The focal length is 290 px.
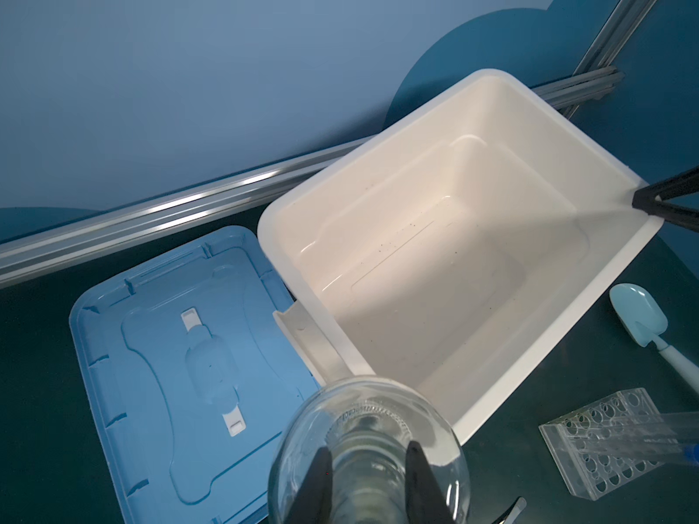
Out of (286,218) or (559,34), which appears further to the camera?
(559,34)

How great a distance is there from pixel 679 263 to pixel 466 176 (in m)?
0.403

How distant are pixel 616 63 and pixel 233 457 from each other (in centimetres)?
82.8

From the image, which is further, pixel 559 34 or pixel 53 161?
pixel 559 34

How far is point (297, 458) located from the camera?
10.7 centimetres

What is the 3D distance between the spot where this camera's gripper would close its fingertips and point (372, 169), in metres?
0.262

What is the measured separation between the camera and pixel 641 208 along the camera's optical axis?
0.264 m

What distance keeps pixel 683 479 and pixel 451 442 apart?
476mm

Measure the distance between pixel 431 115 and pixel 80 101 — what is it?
12.89 inches

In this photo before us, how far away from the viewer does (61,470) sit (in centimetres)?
31.3

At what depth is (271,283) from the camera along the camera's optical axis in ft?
1.333

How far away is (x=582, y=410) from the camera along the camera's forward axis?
0.354m

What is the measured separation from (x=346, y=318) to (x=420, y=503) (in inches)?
12.41

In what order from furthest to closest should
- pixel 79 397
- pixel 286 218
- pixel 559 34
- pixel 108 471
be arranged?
pixel 559 34 > pixel 79 397 > pixel 108 471 > pixel 286 218

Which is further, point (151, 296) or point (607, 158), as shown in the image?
point (151, 296)

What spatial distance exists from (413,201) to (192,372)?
34.1cm

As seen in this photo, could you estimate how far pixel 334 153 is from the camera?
0.426 meters

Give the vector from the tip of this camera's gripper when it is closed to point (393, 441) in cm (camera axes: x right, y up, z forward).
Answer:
(1.2, -0.3, 1.1)

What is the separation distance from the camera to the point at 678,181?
0.242 m

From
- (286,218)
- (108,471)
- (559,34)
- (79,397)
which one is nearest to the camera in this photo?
(286,218)

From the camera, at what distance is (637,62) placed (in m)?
0.495

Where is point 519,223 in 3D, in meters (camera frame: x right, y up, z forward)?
(0.226, 0.046, 0.382)

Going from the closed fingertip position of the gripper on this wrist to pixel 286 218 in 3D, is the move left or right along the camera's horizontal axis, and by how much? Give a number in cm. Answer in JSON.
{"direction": "left", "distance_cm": 6.0}

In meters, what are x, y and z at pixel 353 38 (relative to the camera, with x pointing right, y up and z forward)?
(0.006, 0.229, 0.341)

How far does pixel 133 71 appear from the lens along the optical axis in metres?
0.285

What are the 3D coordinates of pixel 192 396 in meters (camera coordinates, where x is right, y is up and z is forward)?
(-0.182, -0.148, 0.344)

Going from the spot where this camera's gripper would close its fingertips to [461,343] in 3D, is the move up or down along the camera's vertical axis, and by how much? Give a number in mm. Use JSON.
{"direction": "down", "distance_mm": 41}
